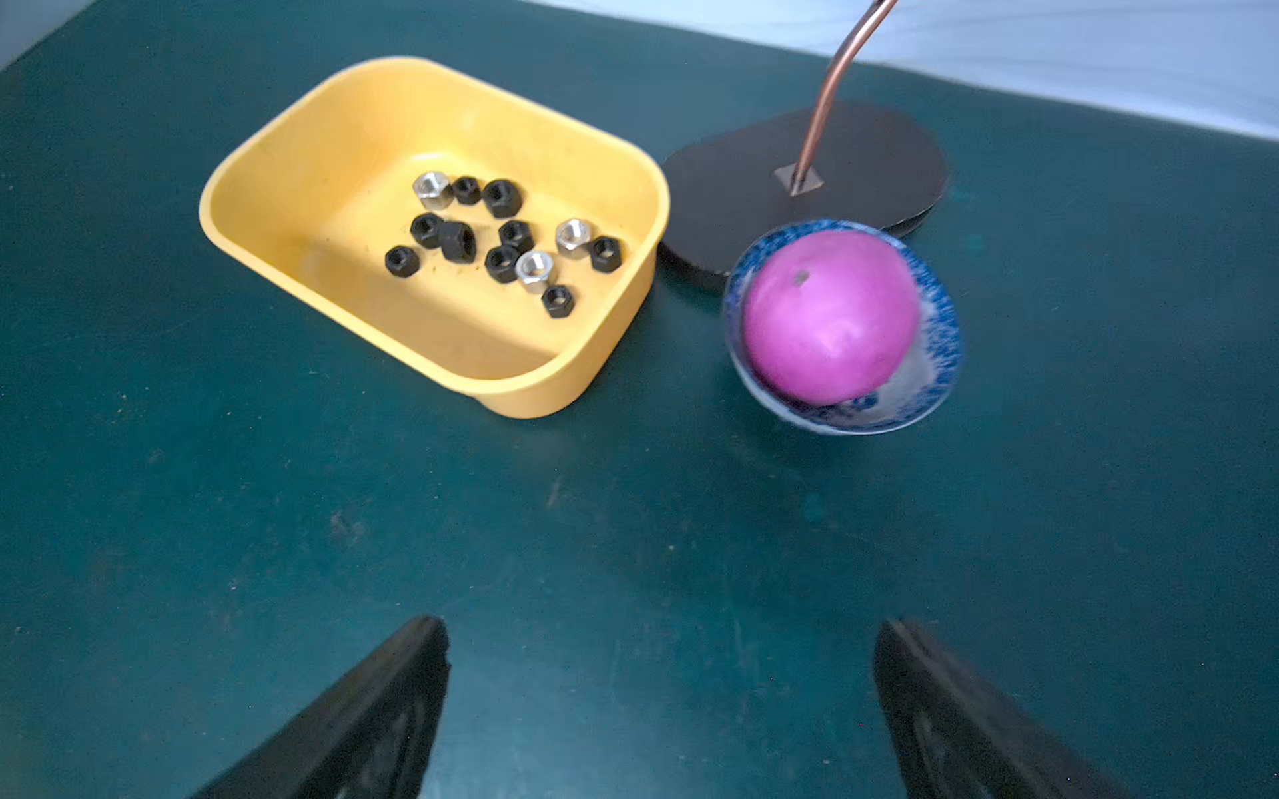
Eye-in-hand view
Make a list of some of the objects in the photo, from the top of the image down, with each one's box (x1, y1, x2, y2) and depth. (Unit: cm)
black stand with copper rod: [661, 0, 947, 290], 32.9 cm
yellow plastic bin: [200, 57, 669, 418], 30.5 cm
silver hex nut: [413, 172, 454, 210], 33.1 cm
black hex nut: [452, 176, 482, 206], 33.4 cm
black hex nut: [482, 179, 522, 219], 32.9 cm
black hex nut: [410, 212, 445, 249], 31.6 cm
silver hex nut: [556, 218, 594, 259], 31.5 cm
blue and white bowl: [723, 220, 963, 435], 22.4 cm
black hex nut: [440, 220, 476, 263], 29.2 cm
black hex nut: [498, 220, 534, 254], 31.6 cm
pink round fruit: [743, 230, 920, 405], 20.4 cm
black hex nut: [590, 236, 622, 273], 30.8 cm
black hex nut: [484, 245, 520, 284], 30.8 cm
black hex nut: [385, 246, 420, 278], 29.9 cm
silver hex nut: [515, 250, 555, 296], 30.6 cm
black hex nut: [542, 285, 574, 318], 29.6 cm

